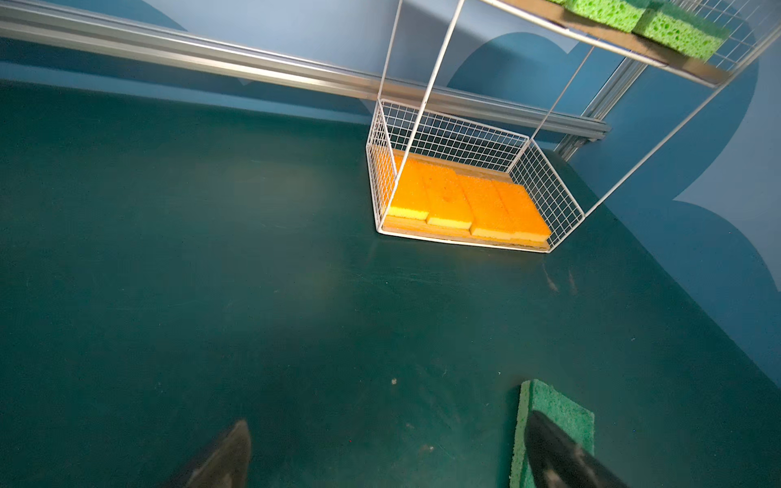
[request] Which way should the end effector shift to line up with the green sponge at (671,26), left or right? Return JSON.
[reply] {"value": "right"}
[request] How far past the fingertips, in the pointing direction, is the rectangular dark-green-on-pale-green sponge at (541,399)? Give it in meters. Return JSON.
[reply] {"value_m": 0.122}
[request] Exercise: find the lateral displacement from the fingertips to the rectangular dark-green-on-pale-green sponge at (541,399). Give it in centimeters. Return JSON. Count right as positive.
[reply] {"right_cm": 15.6}
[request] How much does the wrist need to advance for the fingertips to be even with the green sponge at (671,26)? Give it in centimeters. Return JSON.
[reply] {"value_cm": 21.3}
